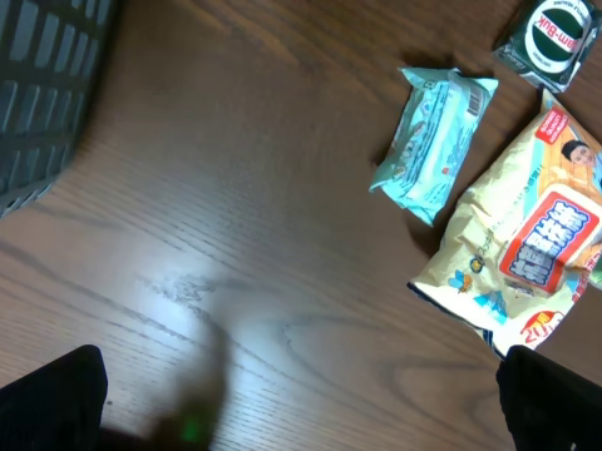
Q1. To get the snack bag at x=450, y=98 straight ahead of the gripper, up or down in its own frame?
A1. In the tool frame, the vertical direction toward the snack bag at x=450, y=98 is up.

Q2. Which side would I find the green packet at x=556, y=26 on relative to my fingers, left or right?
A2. That's right.

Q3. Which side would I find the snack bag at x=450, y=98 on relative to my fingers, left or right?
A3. That's right.

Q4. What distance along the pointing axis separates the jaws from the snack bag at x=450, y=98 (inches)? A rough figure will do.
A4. The snack bag at x=450, y=98: 10 in.

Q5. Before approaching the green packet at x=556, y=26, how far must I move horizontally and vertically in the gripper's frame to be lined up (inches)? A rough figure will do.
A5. It's 8 in right and 3 in up in the gripper's frame.

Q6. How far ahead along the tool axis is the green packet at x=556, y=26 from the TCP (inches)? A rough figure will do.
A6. Approx. 11 in.

